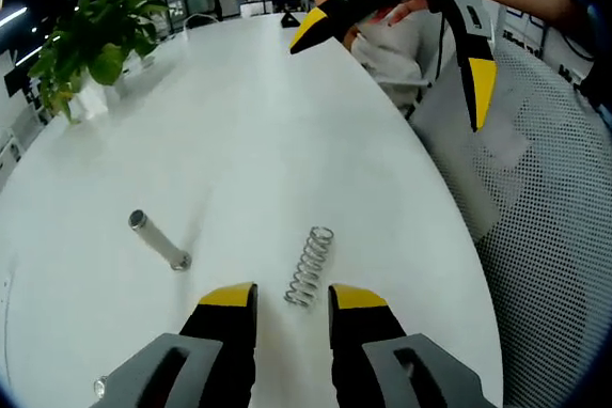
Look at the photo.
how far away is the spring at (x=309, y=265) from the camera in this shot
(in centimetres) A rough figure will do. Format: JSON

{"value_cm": 13}

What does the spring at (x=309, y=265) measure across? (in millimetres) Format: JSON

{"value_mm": 17}

